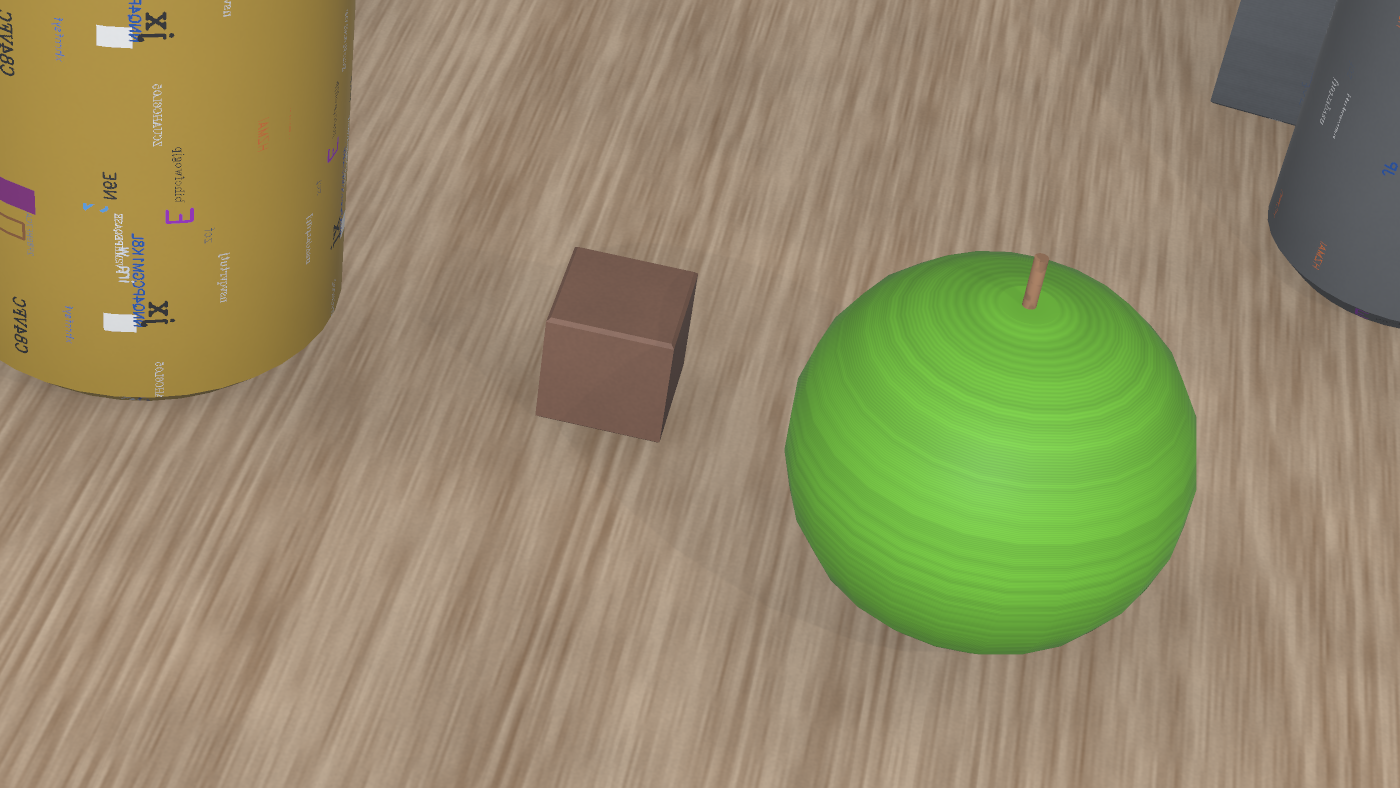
Find the distance between the block at pixel (615, 344) and the camera.
493 mm
I'm wondering how far the block at pixel (615, 344) is from the spot at (417, 596).
63 mm
I want to know how far the spot at (202, 386) is from the camera.
492 mm
